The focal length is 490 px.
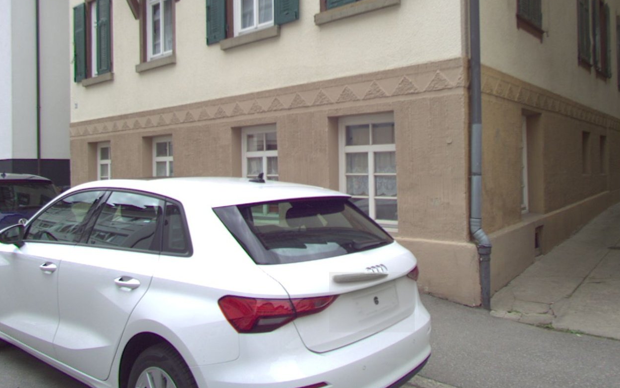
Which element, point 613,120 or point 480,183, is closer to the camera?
point 480,183

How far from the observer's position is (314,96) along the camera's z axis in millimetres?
6425

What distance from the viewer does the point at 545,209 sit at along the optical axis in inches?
296

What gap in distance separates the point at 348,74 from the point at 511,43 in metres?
2.19

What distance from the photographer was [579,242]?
805 cm

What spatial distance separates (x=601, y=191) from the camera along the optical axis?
10704 mm

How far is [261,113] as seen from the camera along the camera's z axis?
7019 mm

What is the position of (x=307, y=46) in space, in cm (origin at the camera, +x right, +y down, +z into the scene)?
(-4, -190, 646)

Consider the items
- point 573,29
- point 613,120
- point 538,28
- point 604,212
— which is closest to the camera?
point 538,28

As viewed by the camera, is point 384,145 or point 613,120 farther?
point 613,120

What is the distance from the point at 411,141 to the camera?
560cm

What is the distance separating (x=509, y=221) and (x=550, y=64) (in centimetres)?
304

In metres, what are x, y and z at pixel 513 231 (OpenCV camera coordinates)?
(2.45, 0.44, 6.19)

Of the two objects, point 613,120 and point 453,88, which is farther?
point 613,120

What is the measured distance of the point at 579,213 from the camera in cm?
885

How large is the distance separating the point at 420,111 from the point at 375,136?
0.88 meters

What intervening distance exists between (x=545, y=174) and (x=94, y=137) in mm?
8418

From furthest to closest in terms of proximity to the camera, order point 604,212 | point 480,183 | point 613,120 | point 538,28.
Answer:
point 613,120
point 604,212
point 538,28
point 480,183

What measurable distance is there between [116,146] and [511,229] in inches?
286

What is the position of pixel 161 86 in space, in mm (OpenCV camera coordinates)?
(-2641, -1858, 8530)

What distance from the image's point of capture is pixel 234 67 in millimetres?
7349

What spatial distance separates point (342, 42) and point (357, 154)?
4.59ft

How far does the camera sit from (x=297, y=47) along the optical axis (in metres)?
6.58
